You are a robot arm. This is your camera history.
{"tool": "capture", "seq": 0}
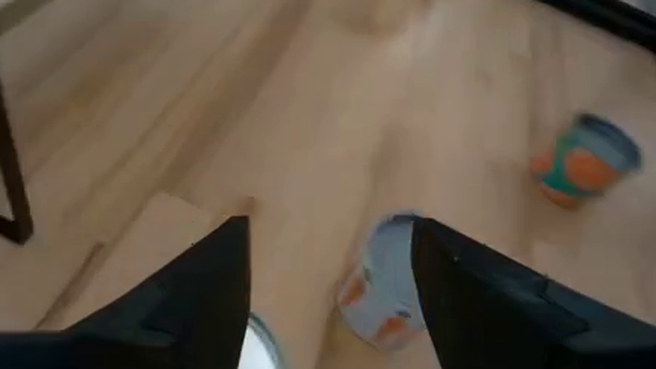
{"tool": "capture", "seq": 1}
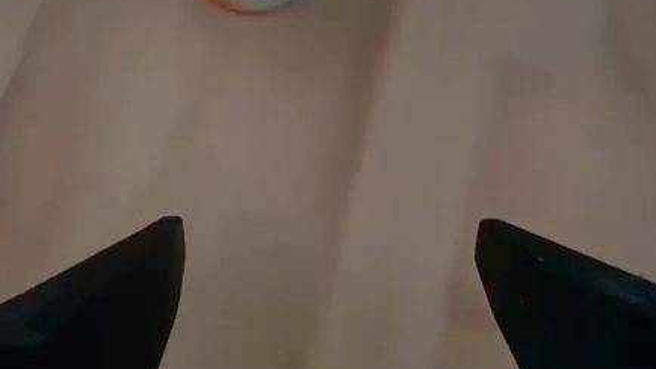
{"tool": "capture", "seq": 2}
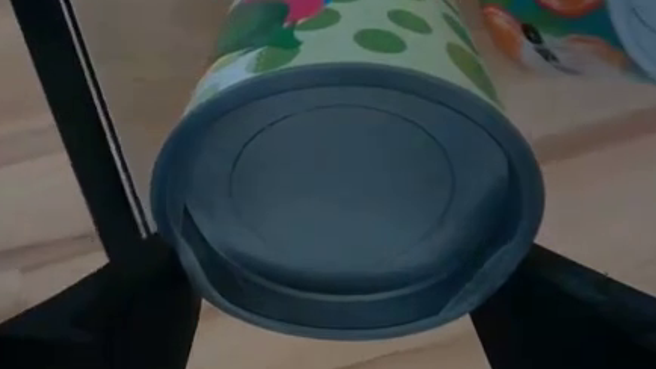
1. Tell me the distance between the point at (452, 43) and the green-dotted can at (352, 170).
0.03 m
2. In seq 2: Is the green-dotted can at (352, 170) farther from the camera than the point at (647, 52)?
no
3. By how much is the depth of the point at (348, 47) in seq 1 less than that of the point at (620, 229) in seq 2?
0.15 m
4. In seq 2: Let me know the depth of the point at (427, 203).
0.08 m
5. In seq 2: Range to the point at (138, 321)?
0.07 m
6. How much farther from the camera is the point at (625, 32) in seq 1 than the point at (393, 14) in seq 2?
0.16 m
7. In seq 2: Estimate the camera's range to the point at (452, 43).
0.08 m
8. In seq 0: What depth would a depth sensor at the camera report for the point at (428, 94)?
0.48 m
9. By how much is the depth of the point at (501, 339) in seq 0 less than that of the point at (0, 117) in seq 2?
0.21 m
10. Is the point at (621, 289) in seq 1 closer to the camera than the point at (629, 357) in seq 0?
no
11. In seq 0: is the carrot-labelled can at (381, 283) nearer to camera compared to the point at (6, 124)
no
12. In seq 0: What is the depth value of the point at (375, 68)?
0.48 m
